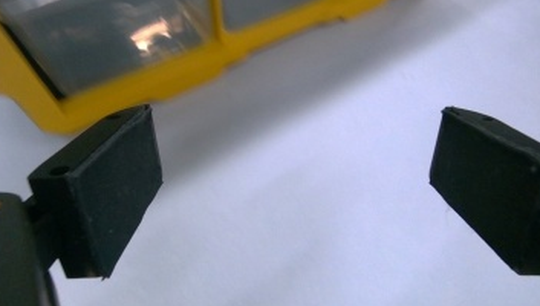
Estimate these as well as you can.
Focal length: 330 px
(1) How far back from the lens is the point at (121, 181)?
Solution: Around 8.2 cm.
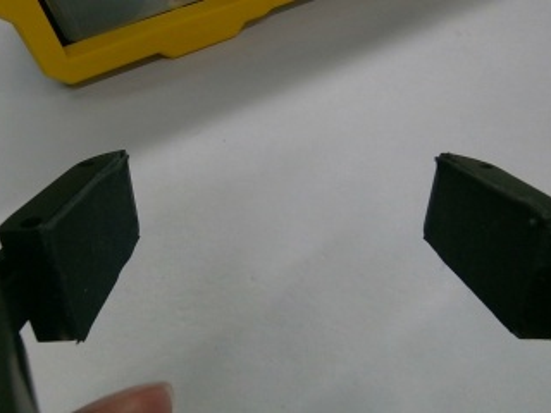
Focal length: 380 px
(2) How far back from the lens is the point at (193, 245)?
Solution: Around 17.2 cm.
